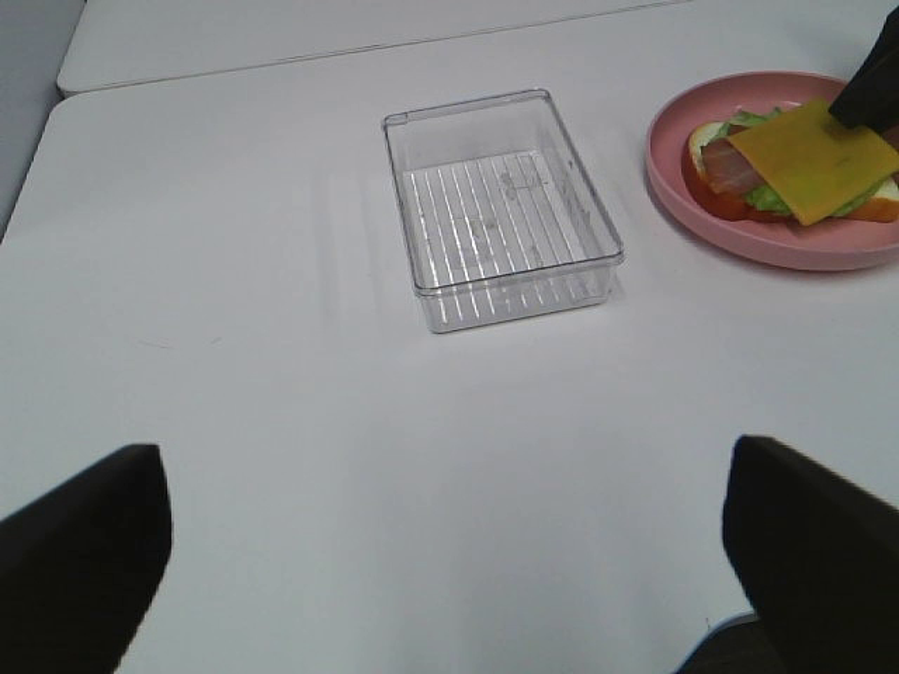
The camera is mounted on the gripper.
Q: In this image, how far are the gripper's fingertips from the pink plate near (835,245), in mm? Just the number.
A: 447
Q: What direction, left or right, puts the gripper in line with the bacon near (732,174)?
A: right
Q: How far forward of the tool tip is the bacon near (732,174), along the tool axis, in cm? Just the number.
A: 38.9
